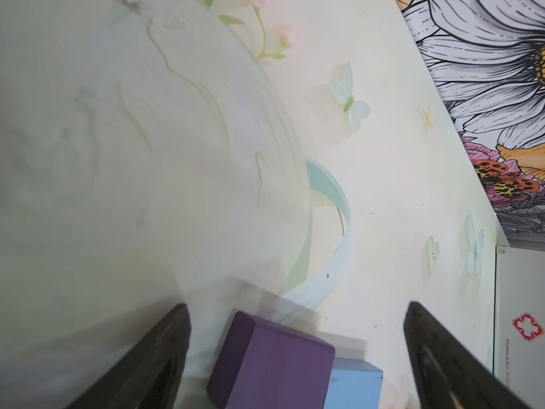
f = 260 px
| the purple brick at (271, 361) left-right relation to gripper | left |
